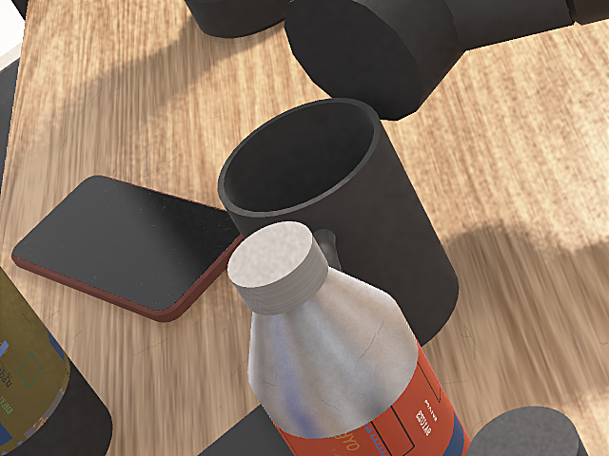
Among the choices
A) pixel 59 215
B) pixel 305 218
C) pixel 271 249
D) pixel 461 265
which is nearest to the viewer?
pixel 271 249

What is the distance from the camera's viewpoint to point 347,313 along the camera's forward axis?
1.487 ft

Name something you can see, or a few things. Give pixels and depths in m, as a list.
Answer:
- bottle (336, 356): 0.450 m

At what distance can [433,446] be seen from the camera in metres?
0.48

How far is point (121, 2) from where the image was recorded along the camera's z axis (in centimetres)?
100.5

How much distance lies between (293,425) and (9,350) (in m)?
0.18

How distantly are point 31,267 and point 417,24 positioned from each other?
11.98 inches

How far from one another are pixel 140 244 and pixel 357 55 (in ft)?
0.68

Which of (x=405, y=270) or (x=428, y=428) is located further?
(x=405, y=270)

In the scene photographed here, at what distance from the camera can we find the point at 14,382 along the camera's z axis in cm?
59.6

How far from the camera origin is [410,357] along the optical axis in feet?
1.53

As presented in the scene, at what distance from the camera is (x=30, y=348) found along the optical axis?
0.60 m

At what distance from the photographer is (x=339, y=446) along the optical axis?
465mm

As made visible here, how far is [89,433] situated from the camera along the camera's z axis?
632 millimetres

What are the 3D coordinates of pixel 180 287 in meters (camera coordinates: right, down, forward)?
(-0.062, 0.030, 0.699)

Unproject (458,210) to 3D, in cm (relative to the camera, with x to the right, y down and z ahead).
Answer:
(7.3, -0.8, 66.6)

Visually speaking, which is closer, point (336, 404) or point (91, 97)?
point (336, 404)

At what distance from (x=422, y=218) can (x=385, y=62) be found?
6.9cm
